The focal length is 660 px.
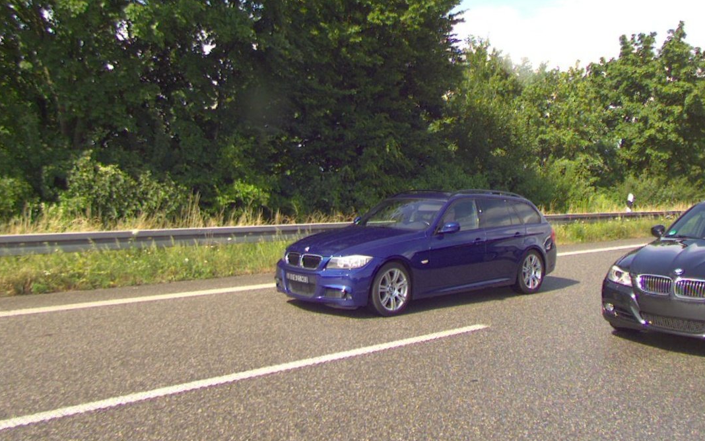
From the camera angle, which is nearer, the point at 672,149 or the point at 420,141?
the point at 420,141

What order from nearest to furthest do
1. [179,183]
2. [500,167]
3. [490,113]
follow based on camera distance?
[179,183]
[500,167]
[490,113]

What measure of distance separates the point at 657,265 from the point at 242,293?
5.16m

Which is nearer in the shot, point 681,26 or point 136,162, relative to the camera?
point 136,162

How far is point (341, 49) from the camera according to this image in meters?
16.2

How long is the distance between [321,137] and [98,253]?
29.7ft

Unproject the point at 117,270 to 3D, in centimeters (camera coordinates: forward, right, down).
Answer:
(997, -362, 73)

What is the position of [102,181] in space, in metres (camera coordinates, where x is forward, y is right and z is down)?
(12.73, -4.93, -0.73)

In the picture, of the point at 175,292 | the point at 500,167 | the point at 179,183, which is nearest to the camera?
the point at 175,292

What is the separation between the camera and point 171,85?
18.1 meters

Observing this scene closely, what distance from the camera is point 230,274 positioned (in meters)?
11.0

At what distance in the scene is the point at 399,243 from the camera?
7.76 meters

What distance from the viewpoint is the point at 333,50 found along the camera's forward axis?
18334 millimetres

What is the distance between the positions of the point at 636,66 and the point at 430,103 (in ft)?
45.7

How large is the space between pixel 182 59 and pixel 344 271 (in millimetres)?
9765

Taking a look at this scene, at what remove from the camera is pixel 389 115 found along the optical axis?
2031 cm

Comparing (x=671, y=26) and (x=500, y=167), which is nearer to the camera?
(x=500, y=167)

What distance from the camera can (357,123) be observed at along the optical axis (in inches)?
697

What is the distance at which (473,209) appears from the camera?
30.0 ft

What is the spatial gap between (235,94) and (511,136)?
37.5 ft

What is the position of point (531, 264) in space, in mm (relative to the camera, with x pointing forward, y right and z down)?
(9484, 2530, 599)

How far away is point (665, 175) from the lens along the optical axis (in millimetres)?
29922

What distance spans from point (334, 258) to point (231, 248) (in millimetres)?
4313
